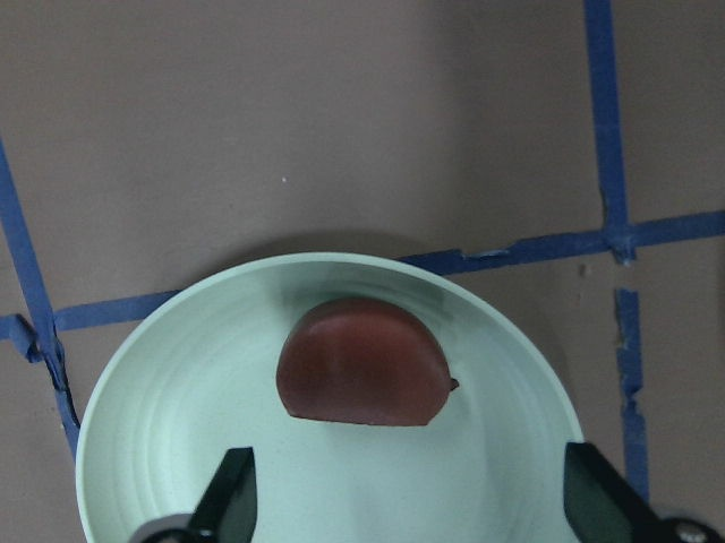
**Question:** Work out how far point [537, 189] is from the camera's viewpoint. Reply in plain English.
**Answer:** 20.4 centimetres or so.

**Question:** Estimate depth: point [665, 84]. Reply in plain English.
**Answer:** The camera is 19.6 centimetres from point [665, 84].

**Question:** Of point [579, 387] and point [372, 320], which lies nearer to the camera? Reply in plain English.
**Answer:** Point [372, 320] is the nearer one.

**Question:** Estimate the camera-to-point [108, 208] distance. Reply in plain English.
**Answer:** Roughly 20.9 centimetres.

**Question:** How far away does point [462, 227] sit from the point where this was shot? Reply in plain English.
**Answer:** 20.8 centimetres.

